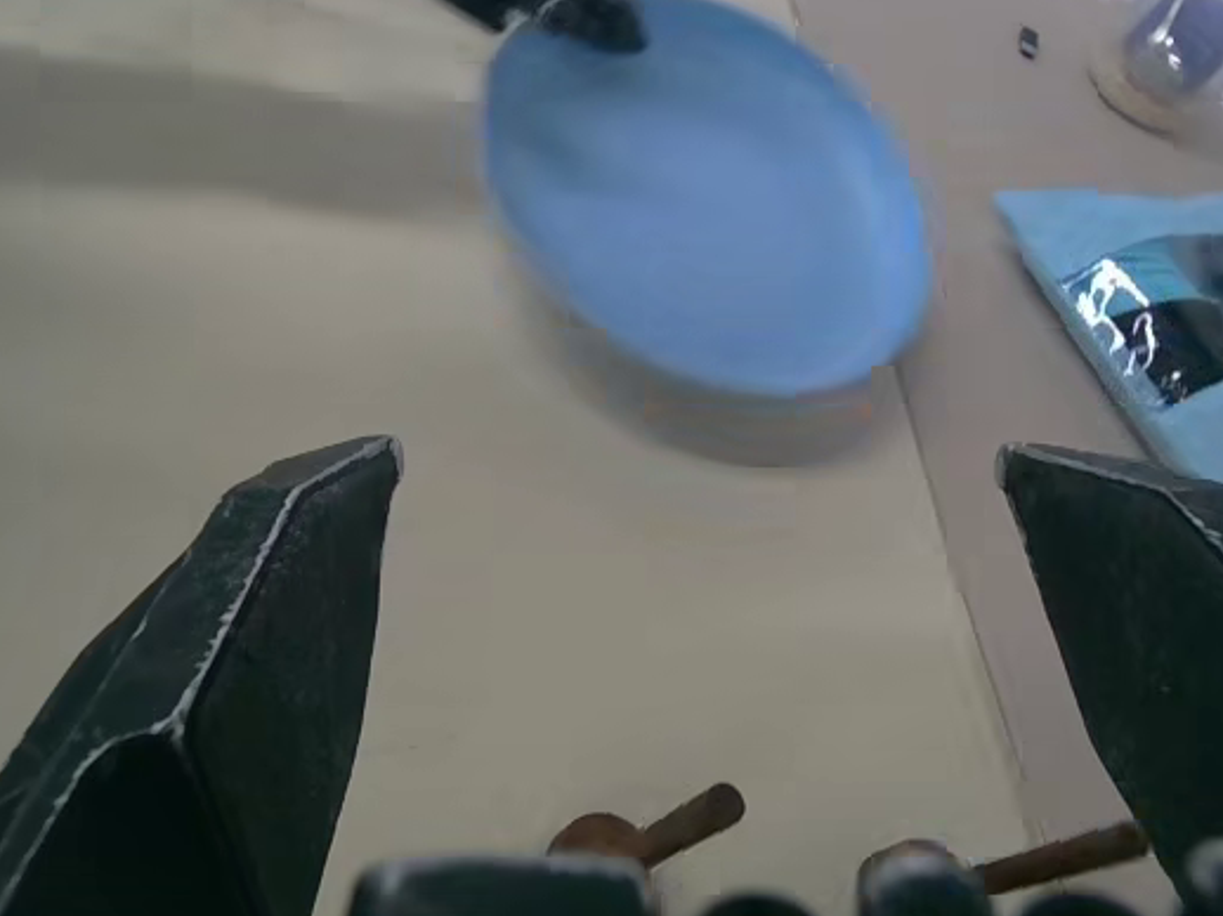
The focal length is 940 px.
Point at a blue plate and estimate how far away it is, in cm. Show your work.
Position in the image: (718, 225)
Edge pixels: (504, 44), (906, 341)
Size in the image = √((906 − 504)² + (341 − 44)²) = 500 px
Real size ≈ 20.0 cm
Depth = focal length × real size / size in the image = 940 × 20.0 / 500 = 37.6 cm
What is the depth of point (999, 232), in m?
0.50
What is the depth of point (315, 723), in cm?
7.4
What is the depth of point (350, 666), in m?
0.08
